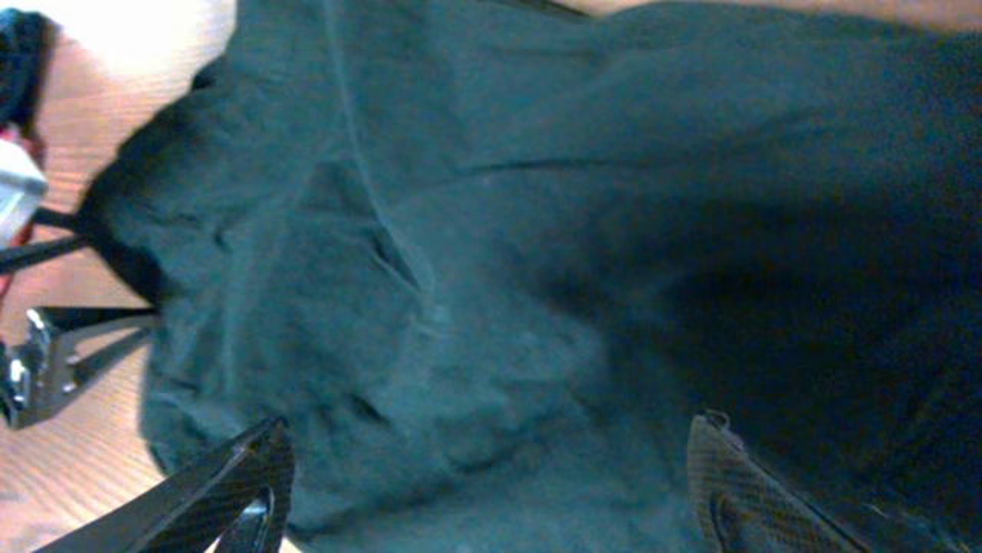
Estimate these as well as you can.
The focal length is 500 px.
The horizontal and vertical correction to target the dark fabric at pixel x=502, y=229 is 0.006 m to the right and 0.002 m up.
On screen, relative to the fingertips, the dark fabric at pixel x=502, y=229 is higher.
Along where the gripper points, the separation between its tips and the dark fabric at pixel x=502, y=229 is 0.124 m.
